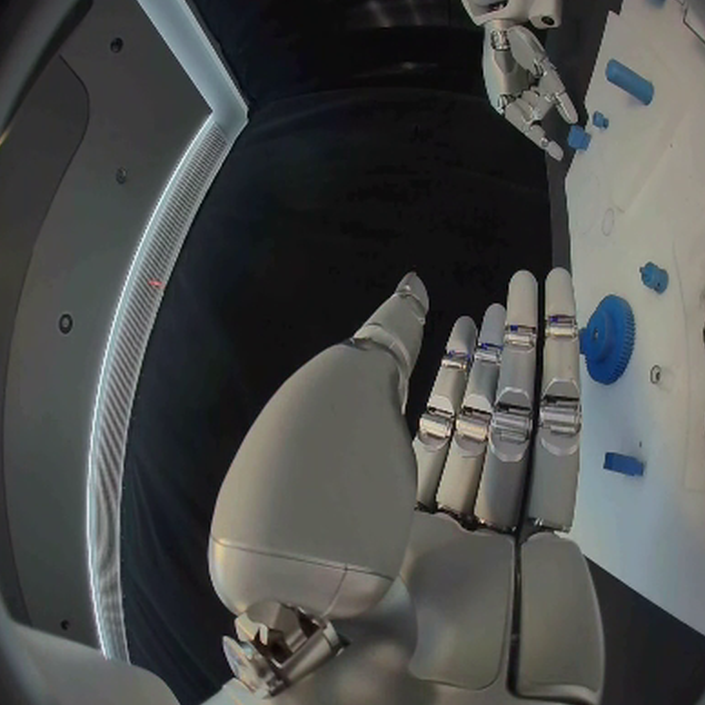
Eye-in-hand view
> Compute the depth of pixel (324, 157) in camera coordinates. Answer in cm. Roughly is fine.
91
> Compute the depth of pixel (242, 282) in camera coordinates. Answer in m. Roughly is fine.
0.91
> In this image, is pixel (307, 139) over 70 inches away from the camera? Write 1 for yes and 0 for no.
0
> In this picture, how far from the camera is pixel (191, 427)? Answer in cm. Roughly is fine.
86
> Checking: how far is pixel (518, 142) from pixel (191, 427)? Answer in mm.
1446
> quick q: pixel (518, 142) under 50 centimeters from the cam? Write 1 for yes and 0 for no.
0
